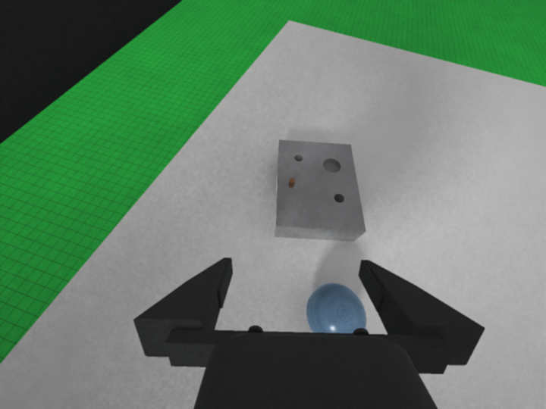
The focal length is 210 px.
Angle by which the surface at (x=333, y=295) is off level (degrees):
37
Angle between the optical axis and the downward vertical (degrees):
28
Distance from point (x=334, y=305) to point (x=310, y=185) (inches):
4
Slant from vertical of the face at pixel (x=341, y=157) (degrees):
89
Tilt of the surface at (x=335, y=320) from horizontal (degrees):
22
